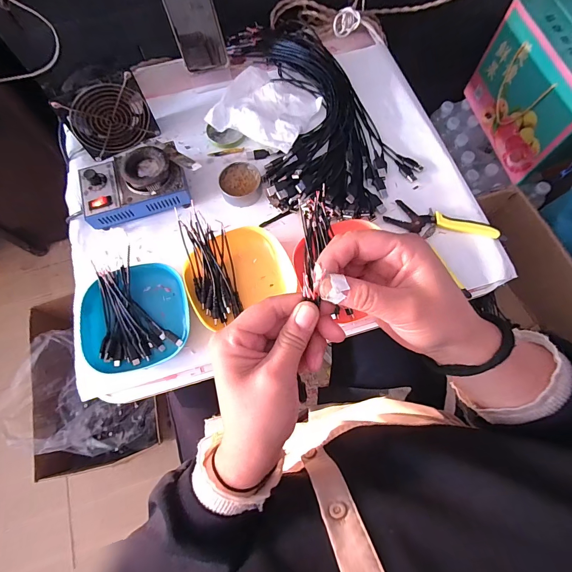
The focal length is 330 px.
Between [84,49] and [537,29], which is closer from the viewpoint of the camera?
[84,49]

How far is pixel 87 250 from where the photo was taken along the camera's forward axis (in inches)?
19.54

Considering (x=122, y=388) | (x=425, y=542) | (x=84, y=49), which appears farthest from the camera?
(x=84, y=49)

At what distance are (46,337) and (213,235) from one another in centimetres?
41.9

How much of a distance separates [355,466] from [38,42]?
76.4 centimetres

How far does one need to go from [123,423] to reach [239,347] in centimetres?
63.6

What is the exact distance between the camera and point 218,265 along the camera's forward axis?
455mm

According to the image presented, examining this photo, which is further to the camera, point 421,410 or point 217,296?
point 217,296

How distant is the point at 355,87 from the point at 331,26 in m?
0.136

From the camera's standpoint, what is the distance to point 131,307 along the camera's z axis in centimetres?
45.1

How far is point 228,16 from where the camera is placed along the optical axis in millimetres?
599

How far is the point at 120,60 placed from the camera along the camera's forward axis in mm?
596

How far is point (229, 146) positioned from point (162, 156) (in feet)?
0.399

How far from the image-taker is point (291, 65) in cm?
59.4

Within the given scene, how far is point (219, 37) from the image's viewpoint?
0.561 m

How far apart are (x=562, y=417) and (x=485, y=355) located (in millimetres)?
80

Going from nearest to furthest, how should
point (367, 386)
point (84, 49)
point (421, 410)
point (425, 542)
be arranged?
point (425, 542), point (421, 410), point (367, 386), point (84, 49)

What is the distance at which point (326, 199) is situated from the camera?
478 mm

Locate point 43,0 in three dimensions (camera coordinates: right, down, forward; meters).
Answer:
(-0.365, -0.431, 0.502)

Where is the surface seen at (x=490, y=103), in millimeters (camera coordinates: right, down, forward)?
(535, -478, 872)

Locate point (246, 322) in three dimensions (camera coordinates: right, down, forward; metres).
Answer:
(-0.027, 0.025, 0.225)

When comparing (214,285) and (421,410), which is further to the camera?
(214,285)

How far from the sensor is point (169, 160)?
0.486 metres
